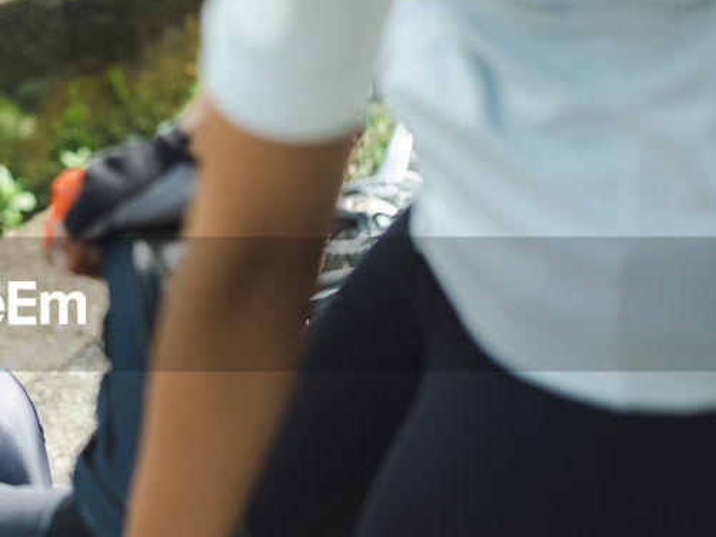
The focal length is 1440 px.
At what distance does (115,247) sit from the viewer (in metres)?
1.35

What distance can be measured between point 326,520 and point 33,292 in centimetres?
211

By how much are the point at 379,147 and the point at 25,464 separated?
1.95 metres

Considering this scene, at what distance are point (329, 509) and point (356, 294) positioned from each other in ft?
0.75

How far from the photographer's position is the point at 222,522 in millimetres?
1157

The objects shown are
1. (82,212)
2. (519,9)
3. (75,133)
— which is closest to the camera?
(519,9)

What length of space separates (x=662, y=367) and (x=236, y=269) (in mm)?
349

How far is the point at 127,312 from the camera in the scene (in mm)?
1352

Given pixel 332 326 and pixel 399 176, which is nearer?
pixel 332 326

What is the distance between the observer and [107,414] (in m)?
1.39

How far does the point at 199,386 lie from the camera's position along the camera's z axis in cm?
108

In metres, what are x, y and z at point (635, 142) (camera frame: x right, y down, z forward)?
(0.20, -0.09, 1.11)

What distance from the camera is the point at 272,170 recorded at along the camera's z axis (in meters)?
1.01

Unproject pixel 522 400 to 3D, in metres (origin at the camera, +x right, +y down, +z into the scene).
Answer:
(0.13, 0.11, 1.21)

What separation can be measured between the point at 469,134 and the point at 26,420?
1222 millimetres

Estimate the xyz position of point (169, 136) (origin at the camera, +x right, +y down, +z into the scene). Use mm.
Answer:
(-177, -124, 1349)

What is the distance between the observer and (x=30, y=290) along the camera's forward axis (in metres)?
3.50

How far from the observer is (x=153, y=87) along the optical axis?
4.24 meters

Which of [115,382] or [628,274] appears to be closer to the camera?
[628,274]

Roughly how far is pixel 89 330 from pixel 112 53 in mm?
1008

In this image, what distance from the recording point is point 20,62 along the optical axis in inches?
149

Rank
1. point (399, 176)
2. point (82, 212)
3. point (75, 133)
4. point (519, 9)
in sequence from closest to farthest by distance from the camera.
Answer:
point (519, 9) → point (82, 212) → point (399, 176) → point (75, 133)

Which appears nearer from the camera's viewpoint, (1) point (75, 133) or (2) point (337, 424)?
(2) point (337, 424)
